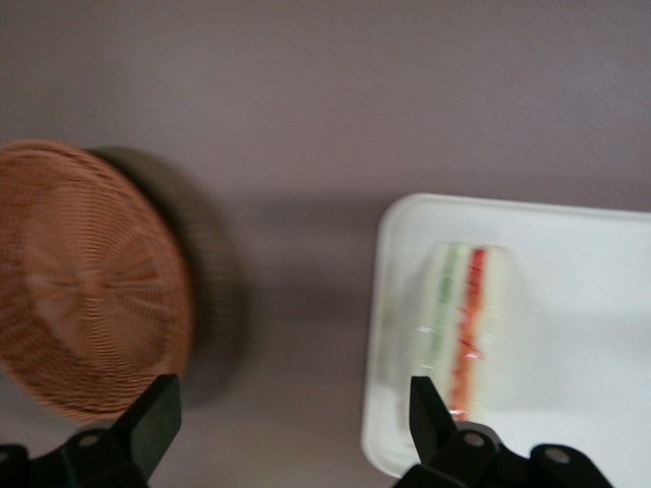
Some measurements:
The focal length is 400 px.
Question: camera to the point at (x=132, y=222) distance pls
(Unit: centimetres)
Answer: 38.5

Question: Let me know the depth of the sandwich. (Unit: centimetres)
Write 'can't see it' for anything that's not in the picture.
Answer: 31.8

Question: I'd like to know the distance between the tray near (x=590, y=264) and the point at (x=114, y=33). (Unit: centimetres)
Write 'can't see it' for anything that's not in the picture.
Answer: 44.6

Question: The point at (x=446, y=427) is how far from the camera (centimetres)?
Answer: 11.8

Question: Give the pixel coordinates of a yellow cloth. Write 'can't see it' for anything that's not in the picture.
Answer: can't see it

